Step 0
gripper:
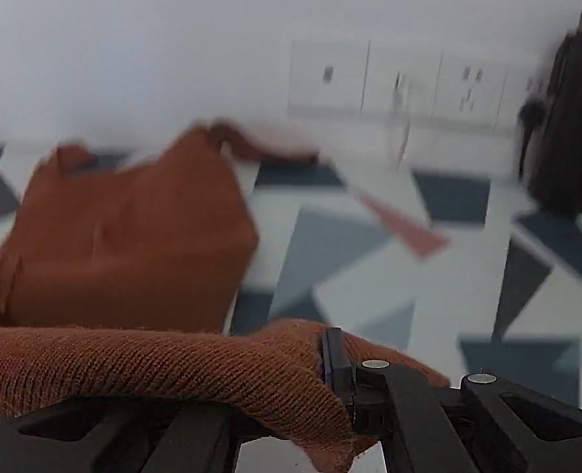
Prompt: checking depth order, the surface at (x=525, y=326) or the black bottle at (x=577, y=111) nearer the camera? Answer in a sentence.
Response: Of the black bottle at (x=577, y=111) and the surface at (x=525, y=326), the one nearer the lens is the surface at (x=525, y=326).

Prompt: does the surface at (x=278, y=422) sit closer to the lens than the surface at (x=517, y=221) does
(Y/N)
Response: Y

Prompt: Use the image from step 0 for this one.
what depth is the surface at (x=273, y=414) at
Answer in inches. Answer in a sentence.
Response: The surface at (x=273, y=414) appears at a camera distance of 3.4 in.

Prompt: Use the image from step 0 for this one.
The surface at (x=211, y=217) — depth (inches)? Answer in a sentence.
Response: The surface at (x=211, y=217) appears at a camera distance of 18.0 in.

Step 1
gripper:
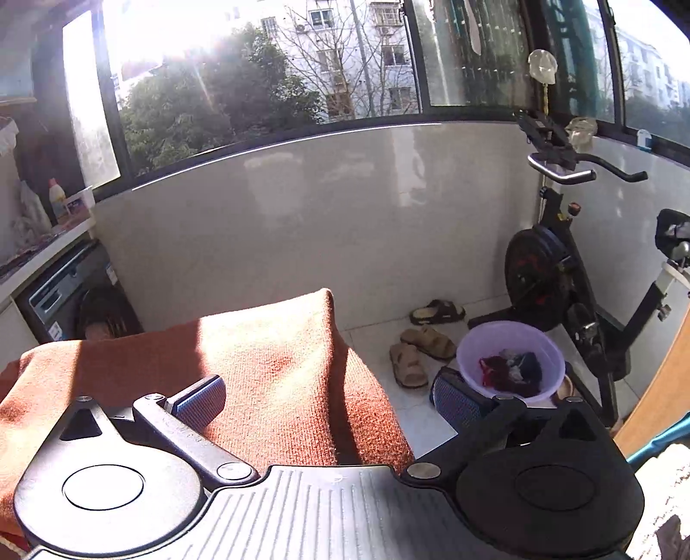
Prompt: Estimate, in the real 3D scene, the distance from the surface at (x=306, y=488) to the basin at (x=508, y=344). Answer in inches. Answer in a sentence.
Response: Taking depth into account, the surface at (x=306, y=488) and the basin at (x=508, y=344) are 57.9 in apart.

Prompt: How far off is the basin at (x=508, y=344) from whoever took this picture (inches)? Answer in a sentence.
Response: The basin at (x=508, y=344) has a depth from the camera of 50.0 in.

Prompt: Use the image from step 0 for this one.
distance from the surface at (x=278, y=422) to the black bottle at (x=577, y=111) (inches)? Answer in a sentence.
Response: From the surface at (x=278, y=422) to the black bottle at (x=577, y=111) it is 19.6 in.

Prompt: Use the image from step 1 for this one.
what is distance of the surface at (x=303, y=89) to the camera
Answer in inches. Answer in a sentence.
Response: By my estimate, the surface at (x=303, y=89) is 47.2 in from the camera.

